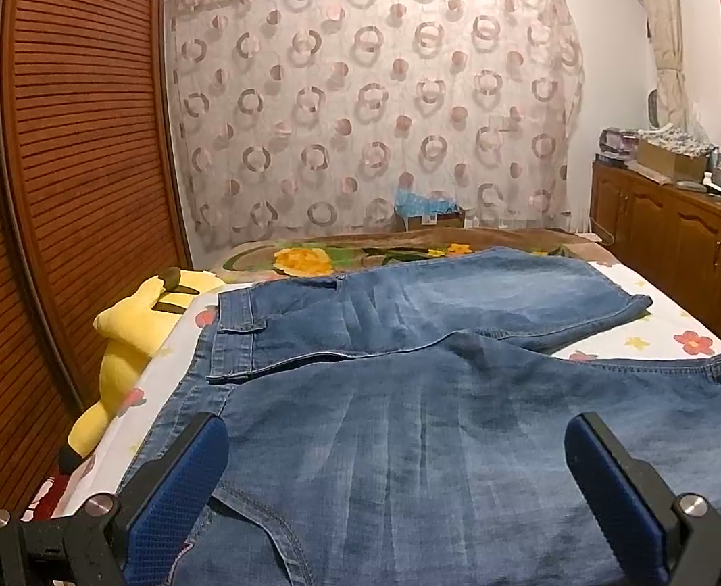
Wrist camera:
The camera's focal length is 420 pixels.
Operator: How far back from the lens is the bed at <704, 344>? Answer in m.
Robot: 0.358m.
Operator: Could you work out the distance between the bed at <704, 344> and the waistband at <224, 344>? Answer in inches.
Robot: 21.5in.
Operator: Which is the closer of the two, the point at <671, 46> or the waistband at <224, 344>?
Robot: The waistband at <224, 344>.
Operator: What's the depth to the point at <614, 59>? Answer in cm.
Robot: 184.2cm.
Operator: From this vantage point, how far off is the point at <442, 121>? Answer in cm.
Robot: 207.0cm.
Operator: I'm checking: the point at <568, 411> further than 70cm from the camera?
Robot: No.
